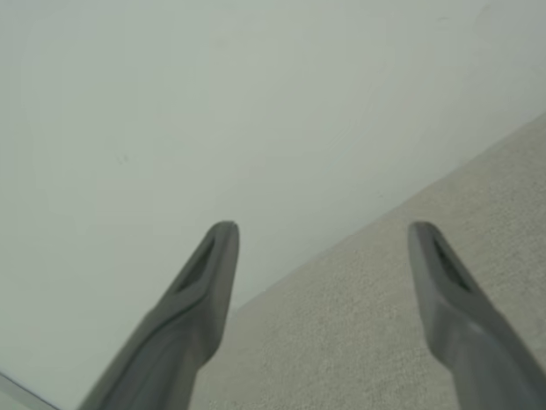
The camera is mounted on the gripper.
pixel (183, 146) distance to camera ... 0.683 metres
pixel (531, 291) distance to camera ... 0.240 metres
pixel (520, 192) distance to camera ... 0.312 metres
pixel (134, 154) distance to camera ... 0.708 metres
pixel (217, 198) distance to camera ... 0.718 metres
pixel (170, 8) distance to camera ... 0.587 metres
